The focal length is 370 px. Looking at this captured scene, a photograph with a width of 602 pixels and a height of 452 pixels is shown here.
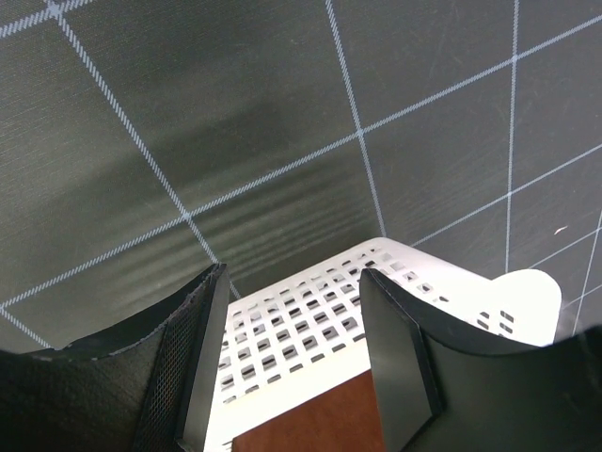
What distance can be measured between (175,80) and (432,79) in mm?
140

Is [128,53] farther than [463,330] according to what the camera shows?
Yes

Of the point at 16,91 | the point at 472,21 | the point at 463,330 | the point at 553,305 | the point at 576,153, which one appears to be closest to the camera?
the point at 463,330

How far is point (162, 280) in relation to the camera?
0.216 m

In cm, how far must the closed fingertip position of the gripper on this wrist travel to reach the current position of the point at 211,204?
7.7

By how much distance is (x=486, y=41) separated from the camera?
21.0cm

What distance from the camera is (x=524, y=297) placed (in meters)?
0.170

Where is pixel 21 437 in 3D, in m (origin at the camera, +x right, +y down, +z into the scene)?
(-0.033, 0.024, 0.043)

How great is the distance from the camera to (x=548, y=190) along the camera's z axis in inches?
11.82

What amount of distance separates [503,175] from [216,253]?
8.42 inches

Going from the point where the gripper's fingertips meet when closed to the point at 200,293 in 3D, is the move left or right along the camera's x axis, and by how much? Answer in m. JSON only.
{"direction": "left", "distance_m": 0.027}

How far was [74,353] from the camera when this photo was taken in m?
0.061

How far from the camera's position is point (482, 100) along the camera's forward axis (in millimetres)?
230

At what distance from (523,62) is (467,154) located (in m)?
0.063

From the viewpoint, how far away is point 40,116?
0.155m

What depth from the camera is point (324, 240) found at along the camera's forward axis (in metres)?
0.244

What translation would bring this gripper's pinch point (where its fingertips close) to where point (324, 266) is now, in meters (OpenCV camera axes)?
(0.018, 0.007, 0.094)

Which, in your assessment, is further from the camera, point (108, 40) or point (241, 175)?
point (241, 175)

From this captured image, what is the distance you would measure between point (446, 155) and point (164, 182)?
17.6 cm

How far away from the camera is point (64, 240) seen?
18.5 cm

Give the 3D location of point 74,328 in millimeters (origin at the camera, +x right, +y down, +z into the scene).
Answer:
(-132, 58, 212)

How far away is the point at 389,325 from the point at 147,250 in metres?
0.151

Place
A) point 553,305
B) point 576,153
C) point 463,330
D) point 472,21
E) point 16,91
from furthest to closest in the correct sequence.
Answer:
point 576,153
point 472,21
point 553,305
point 16,91
point 463,330

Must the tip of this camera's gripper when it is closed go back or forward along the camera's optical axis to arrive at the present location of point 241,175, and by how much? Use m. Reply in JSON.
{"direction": "forward", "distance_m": 0.051}

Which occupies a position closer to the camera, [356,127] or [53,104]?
[53,104]

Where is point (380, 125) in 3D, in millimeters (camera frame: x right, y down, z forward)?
(46, -59, 214)

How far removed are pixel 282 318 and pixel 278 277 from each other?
0.156 feet
